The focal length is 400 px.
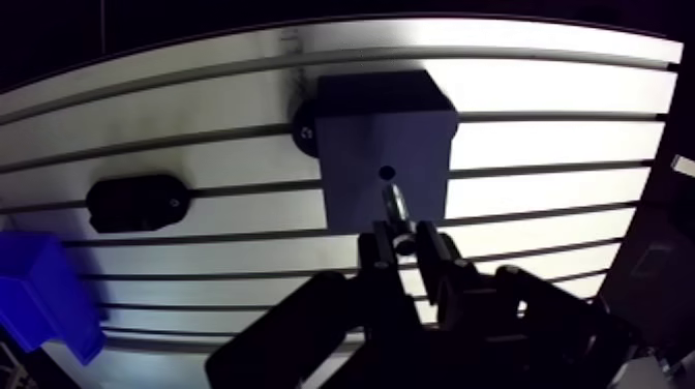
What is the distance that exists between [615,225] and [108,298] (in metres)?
0.58

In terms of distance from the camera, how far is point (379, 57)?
256mm

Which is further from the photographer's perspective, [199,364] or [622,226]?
[199,364]

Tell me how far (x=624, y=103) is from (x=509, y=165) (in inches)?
4.80

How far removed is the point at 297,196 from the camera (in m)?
0.32

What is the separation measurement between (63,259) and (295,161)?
0.29 meters

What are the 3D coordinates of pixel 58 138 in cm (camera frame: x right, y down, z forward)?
(-23.7, -5.2, 28.1)

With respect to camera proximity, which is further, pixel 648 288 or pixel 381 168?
pixel 648 288

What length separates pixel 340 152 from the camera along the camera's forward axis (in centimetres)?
21.5

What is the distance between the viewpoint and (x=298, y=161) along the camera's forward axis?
30.1 cm

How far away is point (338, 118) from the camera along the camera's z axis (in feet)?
0.67

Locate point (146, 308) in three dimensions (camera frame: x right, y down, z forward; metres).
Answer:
(-0.218, 0.129, 0.415)

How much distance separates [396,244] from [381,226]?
0.01 meters

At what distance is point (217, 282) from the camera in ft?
1.25

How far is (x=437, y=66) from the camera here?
0.836 ft

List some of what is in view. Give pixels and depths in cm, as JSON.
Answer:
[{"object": "dark grey block", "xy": [383, 124], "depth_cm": 20.6}]

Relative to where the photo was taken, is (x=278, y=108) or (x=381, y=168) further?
(x=278, y=108)

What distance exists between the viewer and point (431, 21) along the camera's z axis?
23.7 centimetres
